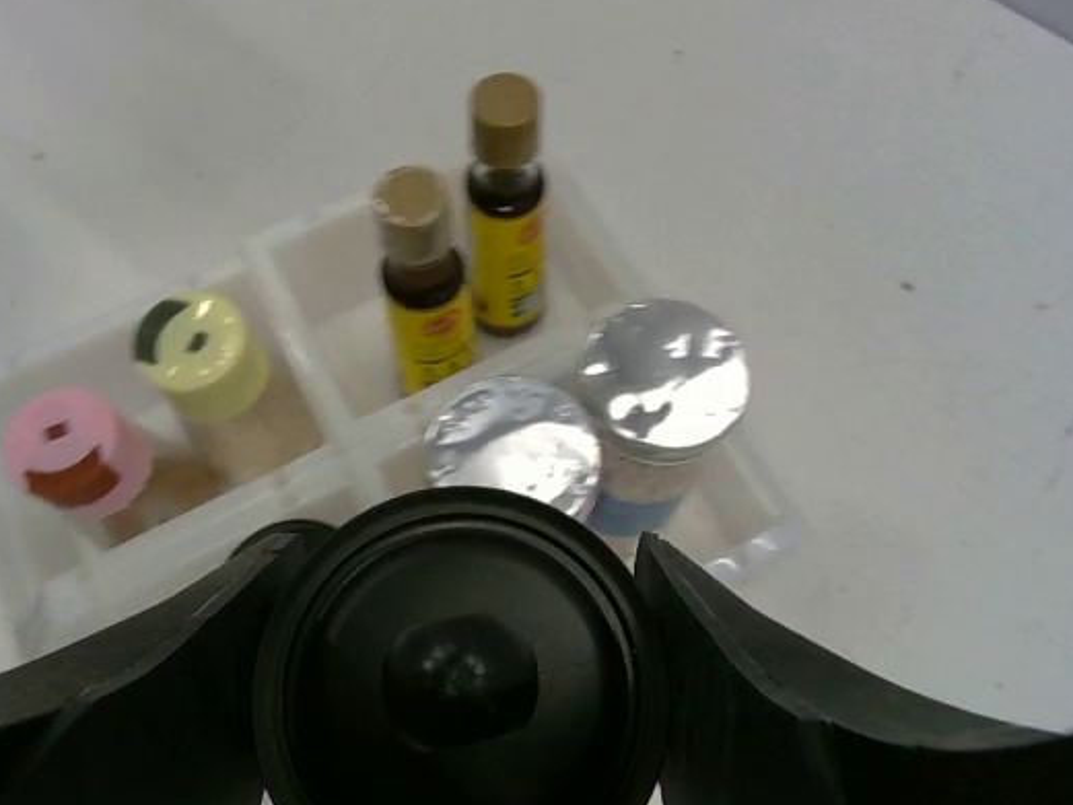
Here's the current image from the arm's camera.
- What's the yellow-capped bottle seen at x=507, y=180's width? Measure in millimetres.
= 32
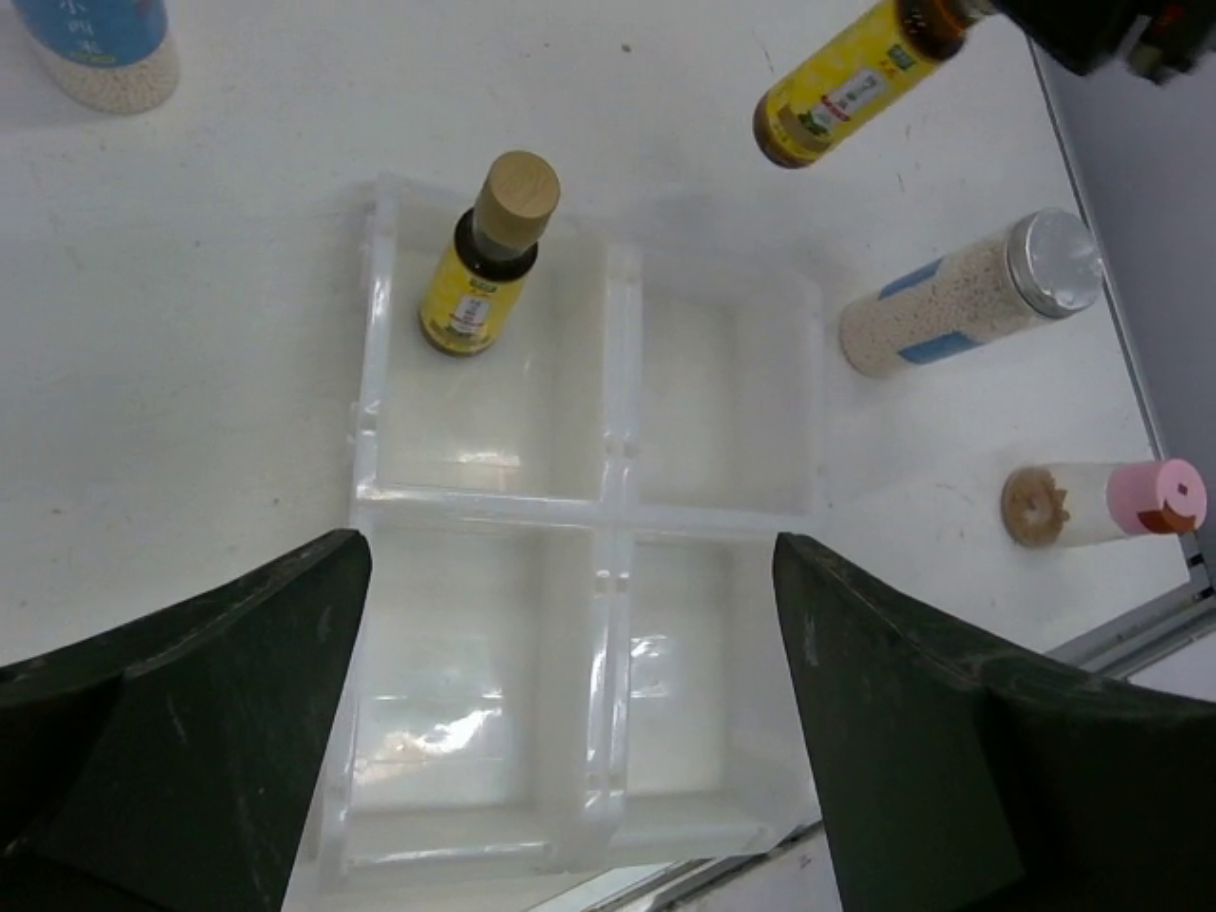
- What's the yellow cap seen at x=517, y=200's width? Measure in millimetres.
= 27
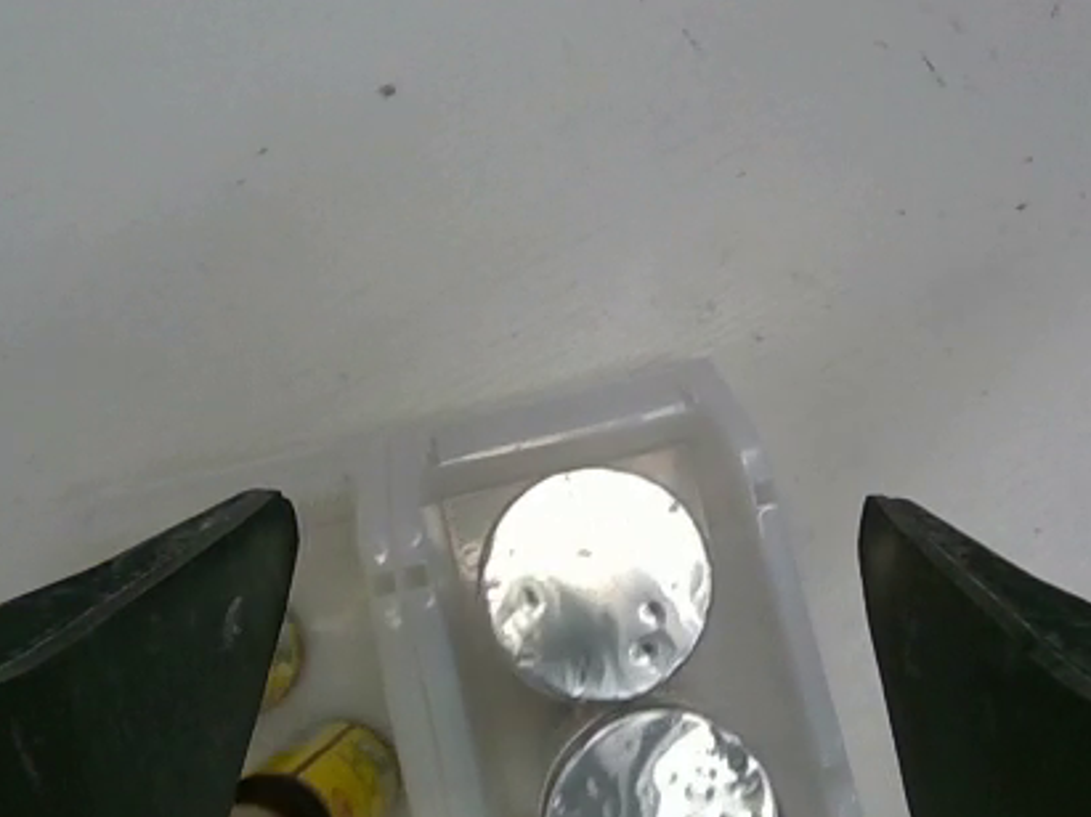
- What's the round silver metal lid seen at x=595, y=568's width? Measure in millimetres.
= 55
